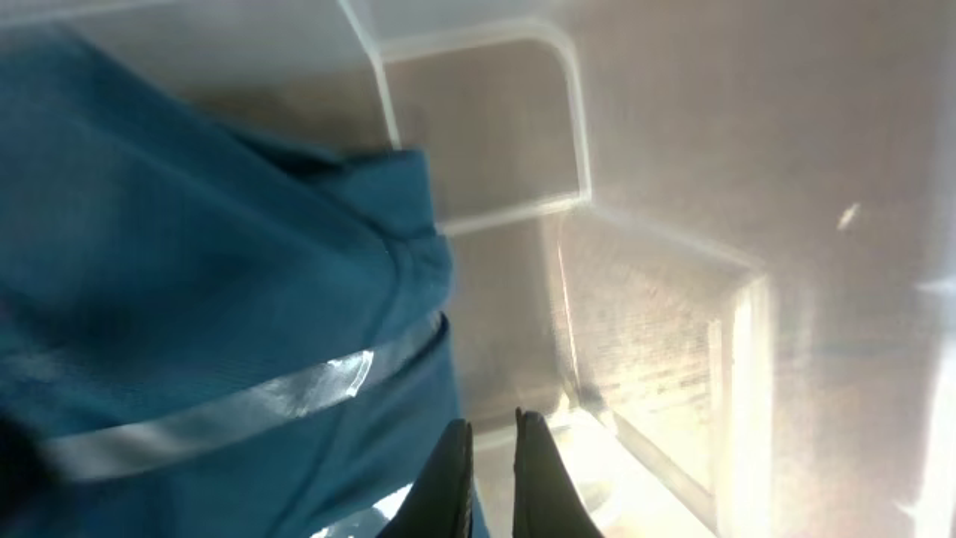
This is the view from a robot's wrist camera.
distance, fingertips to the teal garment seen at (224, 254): 118 mm
